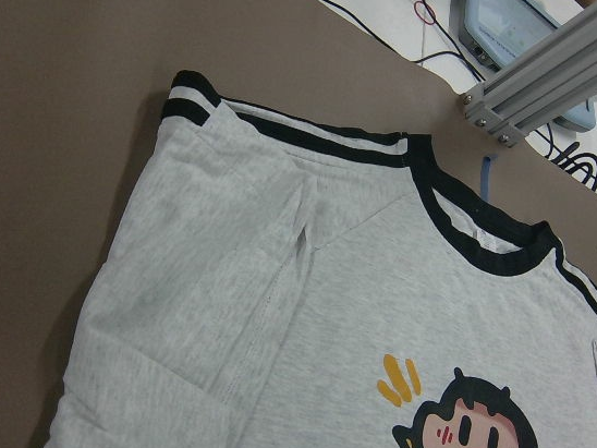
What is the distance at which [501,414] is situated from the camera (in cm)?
36.3

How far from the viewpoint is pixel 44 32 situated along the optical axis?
291 millimetres

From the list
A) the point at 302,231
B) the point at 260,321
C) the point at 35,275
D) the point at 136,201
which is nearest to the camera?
the point at 35,275

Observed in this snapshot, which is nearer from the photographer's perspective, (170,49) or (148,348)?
(148,348)

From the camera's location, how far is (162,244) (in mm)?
267

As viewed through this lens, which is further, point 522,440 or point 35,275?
point 522,440

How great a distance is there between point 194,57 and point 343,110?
12.2 centimetres

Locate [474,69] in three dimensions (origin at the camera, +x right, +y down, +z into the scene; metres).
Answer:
(0.259, -0.228, 0.749)

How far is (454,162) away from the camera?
0.45 metres

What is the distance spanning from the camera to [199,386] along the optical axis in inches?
10.15

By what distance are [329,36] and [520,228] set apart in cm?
24.0

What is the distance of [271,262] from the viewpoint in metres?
0.31

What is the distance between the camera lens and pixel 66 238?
25.6 centimetres

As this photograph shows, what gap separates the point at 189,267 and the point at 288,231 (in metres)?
0.07

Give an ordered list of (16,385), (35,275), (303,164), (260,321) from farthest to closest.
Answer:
1. (303,164)
2. (260,321)
3. (35,275)
4. (16,385)

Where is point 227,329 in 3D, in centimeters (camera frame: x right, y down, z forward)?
(-3.9, 5.8, 27.6)

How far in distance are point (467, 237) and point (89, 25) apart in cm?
31.2

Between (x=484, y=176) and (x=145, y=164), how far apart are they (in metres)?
0.31

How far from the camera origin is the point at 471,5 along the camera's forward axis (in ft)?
2.48

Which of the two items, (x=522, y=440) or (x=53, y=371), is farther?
(x=522, y=440)

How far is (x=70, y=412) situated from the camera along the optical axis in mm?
216

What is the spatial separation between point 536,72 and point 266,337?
0.32 m

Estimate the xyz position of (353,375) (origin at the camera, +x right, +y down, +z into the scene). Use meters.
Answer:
(0.034, 0.093, 0.308)
